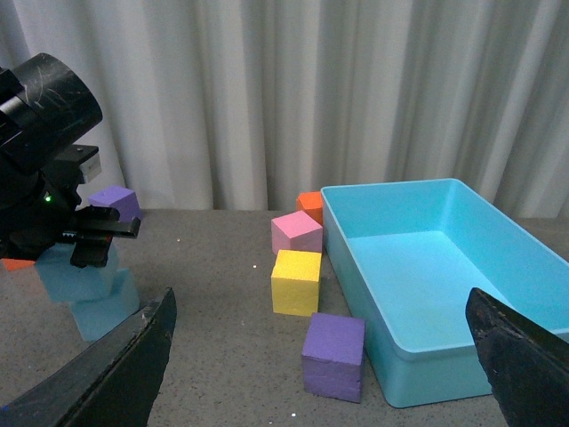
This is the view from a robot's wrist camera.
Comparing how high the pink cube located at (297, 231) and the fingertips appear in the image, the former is higher.
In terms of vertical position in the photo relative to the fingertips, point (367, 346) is further down.
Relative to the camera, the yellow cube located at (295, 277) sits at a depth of 427 millimeters.
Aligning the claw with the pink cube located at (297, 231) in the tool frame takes 9 millimeters to the right and 211 millimeters down.
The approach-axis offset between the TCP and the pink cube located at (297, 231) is 369 millimeters.
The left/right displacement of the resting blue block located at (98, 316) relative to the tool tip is 227 millimeters to the left.
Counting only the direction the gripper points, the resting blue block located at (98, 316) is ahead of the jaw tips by 222 millimeters.
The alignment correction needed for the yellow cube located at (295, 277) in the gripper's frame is 4 millimeters to the right and 207 millimeters down.
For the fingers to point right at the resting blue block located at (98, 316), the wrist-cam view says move down.
